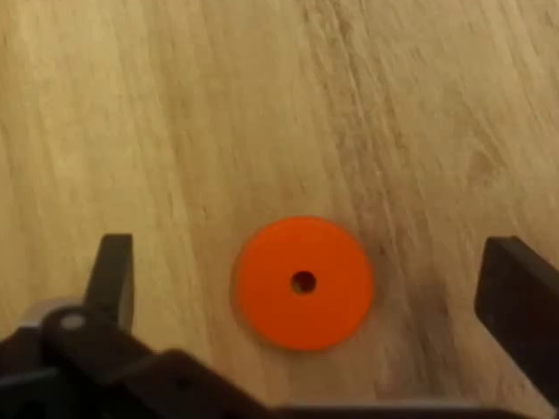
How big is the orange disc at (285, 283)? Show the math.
True size ≈ 3.7 cm
Endpoints: (236, 283), (372, 283)
Size in the image = 372 - 236 = 136 px
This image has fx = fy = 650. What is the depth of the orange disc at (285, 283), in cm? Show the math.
Distance = focal length * true size / size in the image = 650 * 3.7 / 136 = 17.7 cm
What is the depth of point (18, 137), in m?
0.192
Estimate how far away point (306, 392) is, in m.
0.186
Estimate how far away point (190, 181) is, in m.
0.188
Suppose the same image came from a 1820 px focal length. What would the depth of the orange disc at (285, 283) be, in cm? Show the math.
Distance = focal length * true size / size in the image = 1820 * 3.7 / 136 = 49.5 cm
